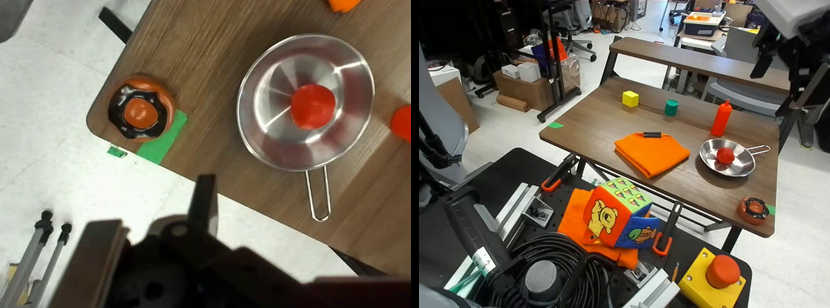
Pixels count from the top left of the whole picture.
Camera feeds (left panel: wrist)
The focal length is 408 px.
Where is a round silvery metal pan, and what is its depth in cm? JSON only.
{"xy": [258, 94], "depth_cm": 39.2}
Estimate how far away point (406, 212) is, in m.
0.503
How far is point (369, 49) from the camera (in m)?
0.404
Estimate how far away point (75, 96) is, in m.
1.033
